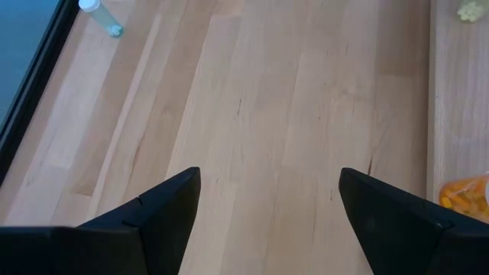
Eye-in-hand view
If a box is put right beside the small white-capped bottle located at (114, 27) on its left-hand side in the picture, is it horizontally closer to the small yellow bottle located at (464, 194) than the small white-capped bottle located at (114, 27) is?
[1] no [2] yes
1
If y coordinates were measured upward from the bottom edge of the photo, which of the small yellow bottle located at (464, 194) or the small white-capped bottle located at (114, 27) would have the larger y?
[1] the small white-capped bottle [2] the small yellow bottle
1
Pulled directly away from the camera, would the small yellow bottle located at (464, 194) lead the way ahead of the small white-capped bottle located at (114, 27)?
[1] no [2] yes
1
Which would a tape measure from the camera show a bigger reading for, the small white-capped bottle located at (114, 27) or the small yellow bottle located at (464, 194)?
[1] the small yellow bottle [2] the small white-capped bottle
2
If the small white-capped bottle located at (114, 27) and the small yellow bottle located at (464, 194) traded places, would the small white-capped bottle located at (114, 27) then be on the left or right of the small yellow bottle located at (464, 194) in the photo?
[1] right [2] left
1
